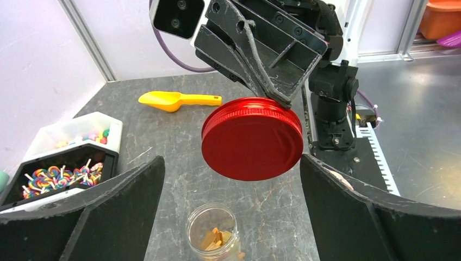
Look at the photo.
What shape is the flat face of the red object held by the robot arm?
It is round.
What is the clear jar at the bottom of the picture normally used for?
It is normally used for storing food or other small items.
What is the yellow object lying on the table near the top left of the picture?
A yellow scoop
The red lid at (252, 140) — how wide is it in reality? Tell me briefly.
58 millimeters
depth of the red lid at (252, 140)
Answer in a sentence.
It's about 135 millimeters away.
